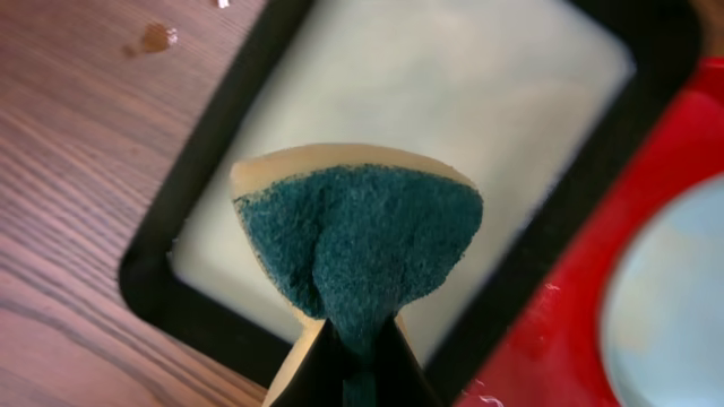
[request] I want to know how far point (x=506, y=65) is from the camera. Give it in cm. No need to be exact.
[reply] 21 cm
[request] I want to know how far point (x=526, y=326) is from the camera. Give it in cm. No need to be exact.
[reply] 23 cm
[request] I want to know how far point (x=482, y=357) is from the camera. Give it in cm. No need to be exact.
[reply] 19 cm
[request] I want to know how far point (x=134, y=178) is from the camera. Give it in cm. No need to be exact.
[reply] 21 cm
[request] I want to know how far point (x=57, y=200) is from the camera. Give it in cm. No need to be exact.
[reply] 21 cm
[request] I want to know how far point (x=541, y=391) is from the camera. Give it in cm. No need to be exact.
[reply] 24 cm
